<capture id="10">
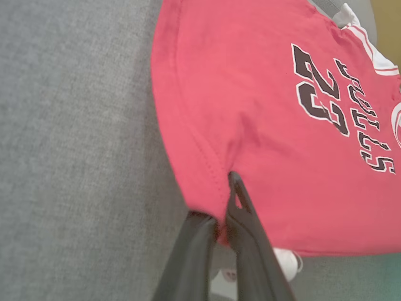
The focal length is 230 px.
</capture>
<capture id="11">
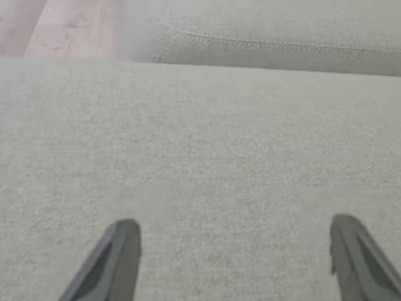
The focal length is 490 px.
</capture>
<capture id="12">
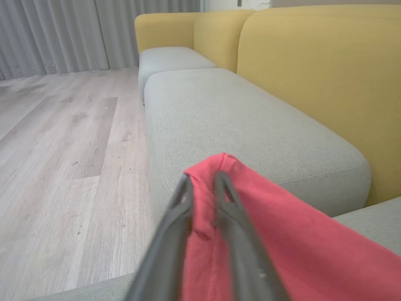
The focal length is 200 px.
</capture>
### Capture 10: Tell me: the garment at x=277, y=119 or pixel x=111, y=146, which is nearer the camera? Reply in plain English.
Between the garment at x=277, y=119 and pixel x=111, y=146, the one more in the foreground is pixel x=111, y=146.

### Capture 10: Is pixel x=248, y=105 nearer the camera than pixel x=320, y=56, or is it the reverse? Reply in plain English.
The nearer to the camera, of pixel x=248, y=105 and pixel x=320, y=56, is pixel x=248, y=105.

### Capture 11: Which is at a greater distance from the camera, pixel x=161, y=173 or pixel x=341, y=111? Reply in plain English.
Given pixel x=161, y=173 and pixel x=341, y=111, the farther one from the lens is pixel x=341, y=111.

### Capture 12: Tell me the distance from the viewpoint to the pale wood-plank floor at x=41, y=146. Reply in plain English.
The camera's distance to the pale wood-plank floor at x=41, y=146 comes out to 126.5 cm.

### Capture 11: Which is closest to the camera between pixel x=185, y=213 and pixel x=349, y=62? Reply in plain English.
The nearer to the camera, of pixel x=185, y=213 and pixel x=349, y=62, is pixel x=185, y=213.

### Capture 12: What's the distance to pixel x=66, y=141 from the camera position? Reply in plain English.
The estimated depth of pixel x=66, y=141 from the camera is 130.3 cm.

